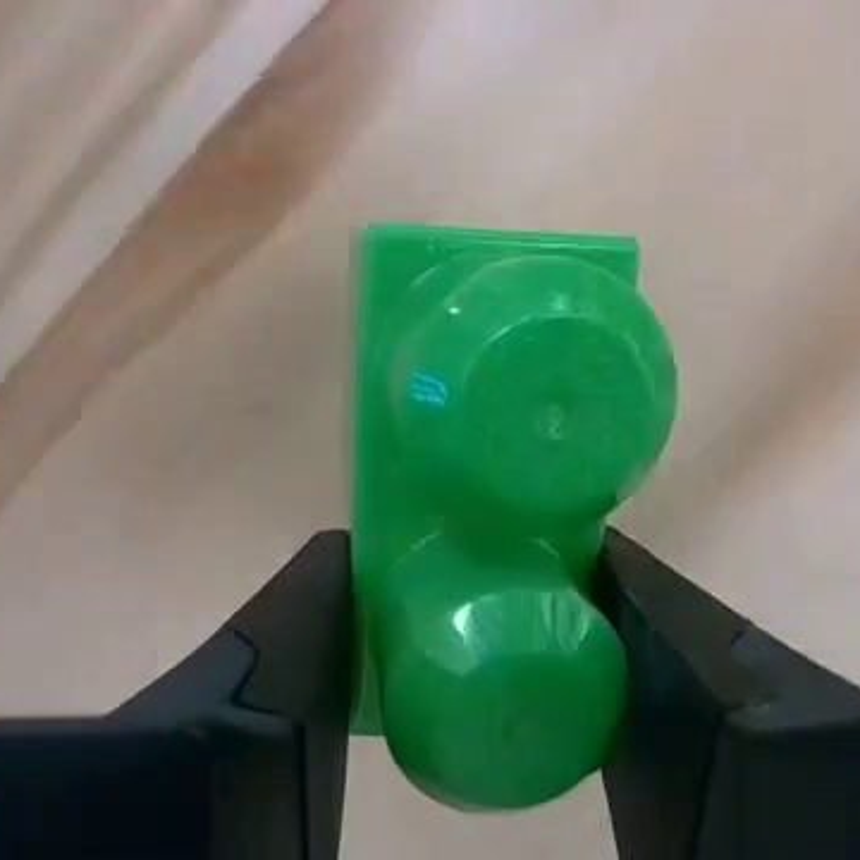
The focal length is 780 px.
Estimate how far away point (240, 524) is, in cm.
13.3
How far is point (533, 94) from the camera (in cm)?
12.5
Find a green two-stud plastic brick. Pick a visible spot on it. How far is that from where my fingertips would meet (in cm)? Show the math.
Where the fingertips would meet: at (463, 572), depth ~ 11.0 cm
Green two-stud plastic brick: at (507, 500), depth ~ 7.5 cm
Forward = object depth - fingertip depth = 7.5 - 11.0 = -3.5 cm
Right of the fingertips ~ 0.1 cm
Down from the fingertips ~ -1.3 cm
Straight-line distance = sqrt(forward**2 + right**2 + down**2) = sqrt((-3.5)**2 + 0.1**2 + (-1.3)**2) = 3.7 cm
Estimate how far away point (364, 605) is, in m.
0.09
